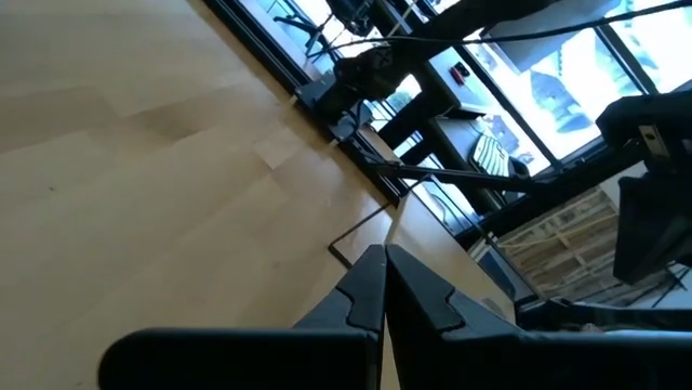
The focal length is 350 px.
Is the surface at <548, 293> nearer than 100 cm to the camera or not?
No
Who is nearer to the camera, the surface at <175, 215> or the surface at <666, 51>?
The surface at <175, 215>
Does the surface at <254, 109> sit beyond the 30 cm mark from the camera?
Yes
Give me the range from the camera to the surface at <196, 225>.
36.3 cm
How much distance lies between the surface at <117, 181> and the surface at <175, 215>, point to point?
6.0 cm
